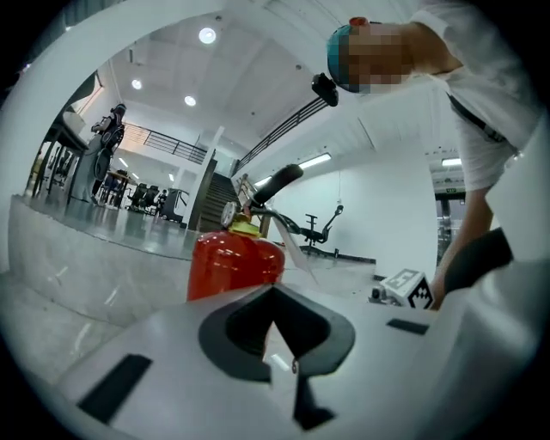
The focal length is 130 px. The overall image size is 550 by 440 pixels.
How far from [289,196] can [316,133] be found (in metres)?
2.224

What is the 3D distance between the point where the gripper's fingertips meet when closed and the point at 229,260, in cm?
5.4

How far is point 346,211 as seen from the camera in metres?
2.586

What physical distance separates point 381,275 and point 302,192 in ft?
9.325

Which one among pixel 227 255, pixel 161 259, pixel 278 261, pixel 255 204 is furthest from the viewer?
pixel 161 259

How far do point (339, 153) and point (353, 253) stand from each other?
2453mm

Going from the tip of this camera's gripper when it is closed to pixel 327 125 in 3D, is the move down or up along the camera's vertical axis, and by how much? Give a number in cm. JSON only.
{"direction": "up", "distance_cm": 179.2}

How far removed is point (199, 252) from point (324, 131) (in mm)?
2854

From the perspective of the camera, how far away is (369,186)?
2281mm

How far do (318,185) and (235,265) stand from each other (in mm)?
3622

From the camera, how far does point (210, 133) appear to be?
5.738 metres

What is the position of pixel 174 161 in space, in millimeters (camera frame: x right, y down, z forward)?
(-4366, -2597, 4589)

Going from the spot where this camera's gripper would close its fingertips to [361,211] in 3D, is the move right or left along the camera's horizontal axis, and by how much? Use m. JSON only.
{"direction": "right", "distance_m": 1.774}

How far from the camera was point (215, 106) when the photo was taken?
15.718 ft

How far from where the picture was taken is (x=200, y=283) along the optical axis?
123 millimetres

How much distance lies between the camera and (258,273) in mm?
128

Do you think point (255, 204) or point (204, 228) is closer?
point (255, 204)

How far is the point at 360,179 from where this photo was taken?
244.9 cm

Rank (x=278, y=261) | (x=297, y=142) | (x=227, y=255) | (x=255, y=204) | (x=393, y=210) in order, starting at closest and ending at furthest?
(x=227, y=255)
(x=278, y=261)
(x=255, y=204)
(x=393, y=210)
(x=297, y=142)

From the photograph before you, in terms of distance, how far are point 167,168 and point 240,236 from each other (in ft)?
24.067

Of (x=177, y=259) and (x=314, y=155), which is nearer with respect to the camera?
(x=177, y=259)

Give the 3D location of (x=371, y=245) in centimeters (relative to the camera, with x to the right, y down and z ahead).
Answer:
(181.3, 46.9, 203.4)

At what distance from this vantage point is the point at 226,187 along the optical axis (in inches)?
182.05

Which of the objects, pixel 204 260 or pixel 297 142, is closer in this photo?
pixel 204 260

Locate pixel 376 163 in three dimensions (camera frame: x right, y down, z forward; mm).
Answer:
(2190, -1195, 2188)

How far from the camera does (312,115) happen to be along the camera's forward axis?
2219 mm

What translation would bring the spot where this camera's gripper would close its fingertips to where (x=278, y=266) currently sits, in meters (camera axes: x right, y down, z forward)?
(-0.003, 0.000, 0.033)
